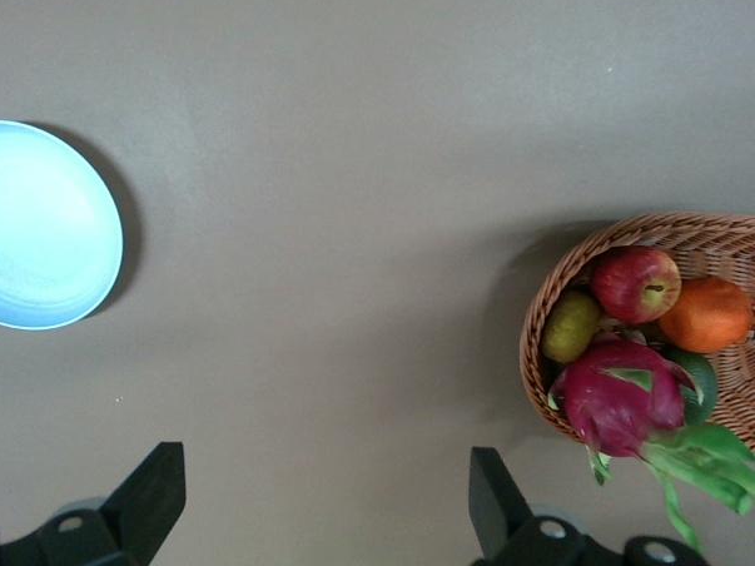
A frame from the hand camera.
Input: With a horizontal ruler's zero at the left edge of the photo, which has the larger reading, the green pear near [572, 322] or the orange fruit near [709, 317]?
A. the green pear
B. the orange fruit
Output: B. the orange fruit
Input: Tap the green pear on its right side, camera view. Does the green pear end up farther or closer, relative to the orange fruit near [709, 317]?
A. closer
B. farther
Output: B. farther
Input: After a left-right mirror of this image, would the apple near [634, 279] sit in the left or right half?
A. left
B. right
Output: A. left
